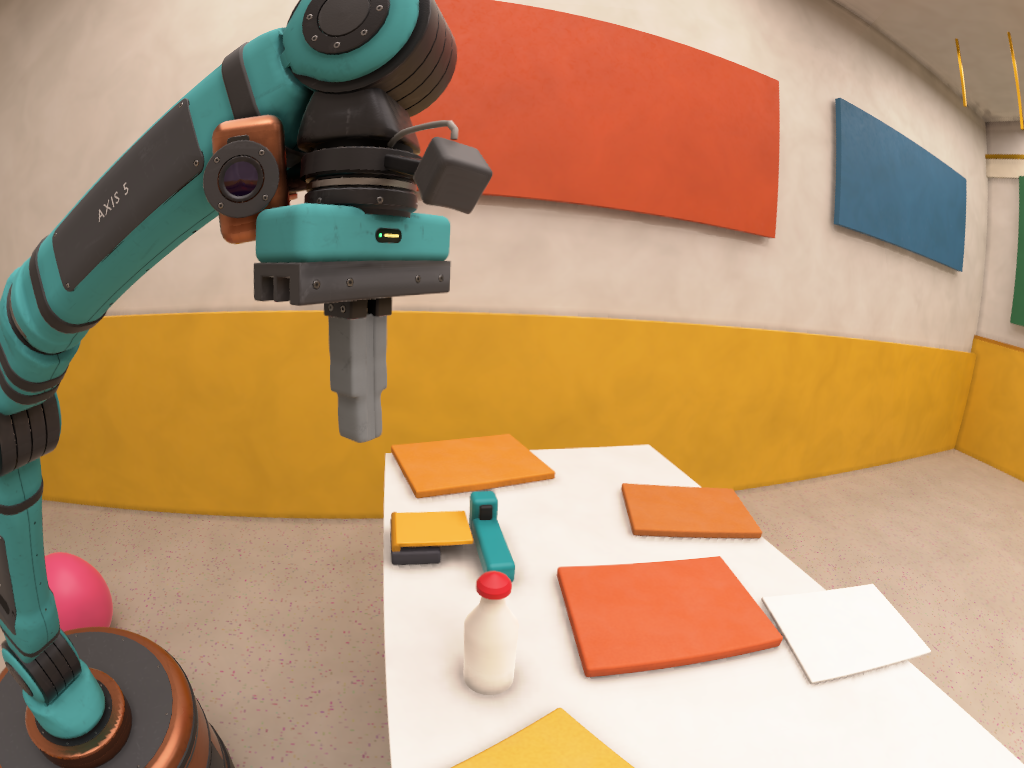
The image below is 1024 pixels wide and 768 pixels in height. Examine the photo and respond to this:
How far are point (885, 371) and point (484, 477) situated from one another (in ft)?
11.535

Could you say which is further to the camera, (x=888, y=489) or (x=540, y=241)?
(x=888, y=489)

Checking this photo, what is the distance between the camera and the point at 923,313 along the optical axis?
121.86 inches

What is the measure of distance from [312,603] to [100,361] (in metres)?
1.601

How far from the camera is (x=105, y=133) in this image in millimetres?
1580

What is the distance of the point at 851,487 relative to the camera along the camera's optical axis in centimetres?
289.6

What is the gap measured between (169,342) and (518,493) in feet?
6.083

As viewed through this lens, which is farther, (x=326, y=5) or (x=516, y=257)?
(x=516, y=257)

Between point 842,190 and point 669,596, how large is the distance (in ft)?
10.030

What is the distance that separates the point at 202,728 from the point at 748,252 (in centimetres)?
313.9

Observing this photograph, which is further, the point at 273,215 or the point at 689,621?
the point at 689,621

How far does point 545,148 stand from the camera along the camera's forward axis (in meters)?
2.061

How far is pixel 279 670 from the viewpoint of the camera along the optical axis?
1309mm

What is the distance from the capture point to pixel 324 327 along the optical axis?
6.751ft

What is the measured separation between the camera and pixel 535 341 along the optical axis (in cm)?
230.1

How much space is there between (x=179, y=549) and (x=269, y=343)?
1.084 metres

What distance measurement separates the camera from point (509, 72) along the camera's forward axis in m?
1.923

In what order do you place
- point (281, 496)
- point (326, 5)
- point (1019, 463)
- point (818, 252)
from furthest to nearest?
point (1019, 463) > point (818, 252) > point (281, 496) > point (326, 5)

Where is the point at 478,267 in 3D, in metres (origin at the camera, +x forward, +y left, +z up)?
(2.225, 0.157, 0.545)

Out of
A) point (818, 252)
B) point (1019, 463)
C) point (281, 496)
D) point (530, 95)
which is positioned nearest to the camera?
point (530, 95)

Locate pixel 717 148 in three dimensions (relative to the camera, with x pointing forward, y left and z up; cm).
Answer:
(223.9, -110.4, 126.5)

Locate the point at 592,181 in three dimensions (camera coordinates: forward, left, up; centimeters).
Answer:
(215.1, -38.2, 96.2)

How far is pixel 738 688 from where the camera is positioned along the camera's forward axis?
1.784 feet
